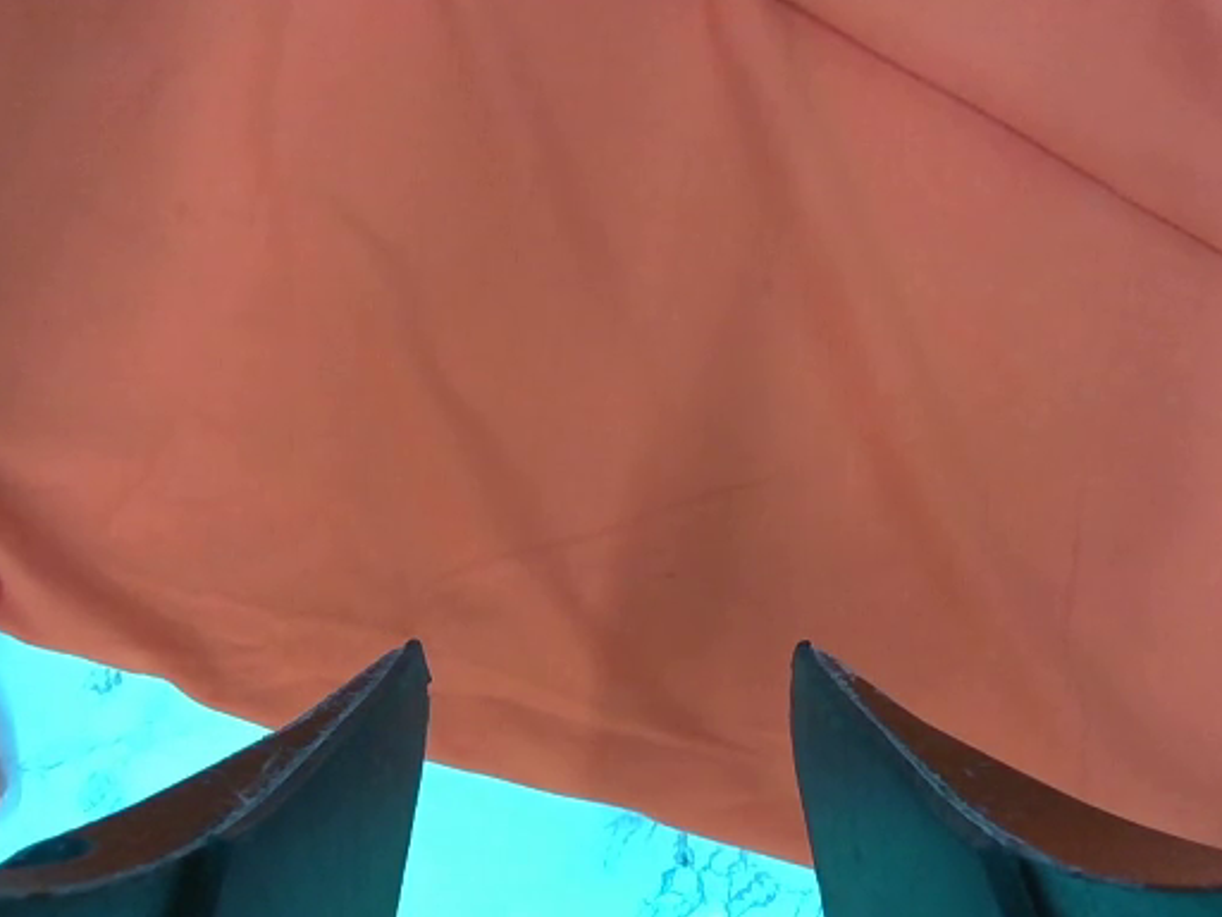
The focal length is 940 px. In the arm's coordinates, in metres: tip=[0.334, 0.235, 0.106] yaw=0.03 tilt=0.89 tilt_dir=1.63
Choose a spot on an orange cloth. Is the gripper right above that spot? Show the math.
Orange cloth: at (614, 335)
Spot straight below the gripper: (622, 631)
Offset right in the picture ≈ -0.002 m
Offset up in the picture ≈ 0.075 m
Picture right, in the arm's axes = (cos(yaw), sin(yaw)) = (cos(0.03), sin(0.03)) = (1.000, 0.030)
Picture up, in the arm's axes = (-sin(yaw), cos(yaw)) = (-0.030, 1.000)
Move = offset right × picture right + offset up × picture up = -0.002 × (1.000, 0.030) + 0.075 × (-0.030, 1.000) = (-0.004, 0.075) m
Target = tip + move = (0.334, 0.235) + (-0.004, 0.075) = (0.330, 0.310) m
Length of the move = √((-0.004)² + 0.075²) = 0.075 m
Lined up (within 0.02 m)? 0.075 ≥ 0.02, so no
